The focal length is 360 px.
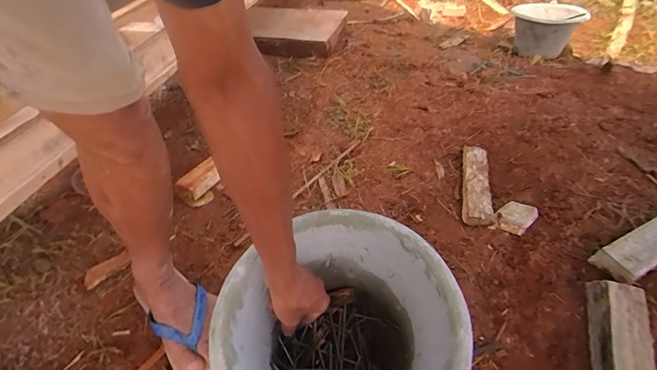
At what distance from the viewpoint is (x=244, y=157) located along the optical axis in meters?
0.313

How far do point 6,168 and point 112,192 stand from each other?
226 millimetres

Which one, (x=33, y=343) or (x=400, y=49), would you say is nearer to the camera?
(x=33, y=343)

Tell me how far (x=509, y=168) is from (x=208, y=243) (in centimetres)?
68.6

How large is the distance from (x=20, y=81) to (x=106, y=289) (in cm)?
50.6

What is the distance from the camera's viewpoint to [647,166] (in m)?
0.742

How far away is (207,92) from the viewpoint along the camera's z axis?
284 millimetres

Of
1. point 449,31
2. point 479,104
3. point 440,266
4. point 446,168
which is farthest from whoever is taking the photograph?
point 449,31

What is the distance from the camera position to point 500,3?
192.7 centimetres

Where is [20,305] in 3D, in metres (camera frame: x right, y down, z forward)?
(-0.560, 0.220, 0.656)

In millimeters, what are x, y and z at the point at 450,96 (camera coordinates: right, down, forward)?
(371, -268, 1094)

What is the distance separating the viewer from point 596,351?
0.495 meters

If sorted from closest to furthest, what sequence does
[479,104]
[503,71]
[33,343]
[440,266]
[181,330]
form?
1. [440,266]
2. [181,330]
3. [33,343]
4. [479,104]
5. [503,71]

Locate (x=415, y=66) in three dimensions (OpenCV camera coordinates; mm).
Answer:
(298, -407, 1237)

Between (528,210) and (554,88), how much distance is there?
0.502 meters

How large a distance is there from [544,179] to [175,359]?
76.8 cm

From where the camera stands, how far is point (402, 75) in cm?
121.6

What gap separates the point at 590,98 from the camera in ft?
3.056

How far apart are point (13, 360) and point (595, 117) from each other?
1292mm

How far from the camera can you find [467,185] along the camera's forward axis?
0.788 m

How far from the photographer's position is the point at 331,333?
1.739ft

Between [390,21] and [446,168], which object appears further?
[390,21]

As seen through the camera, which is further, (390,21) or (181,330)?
(390,21)
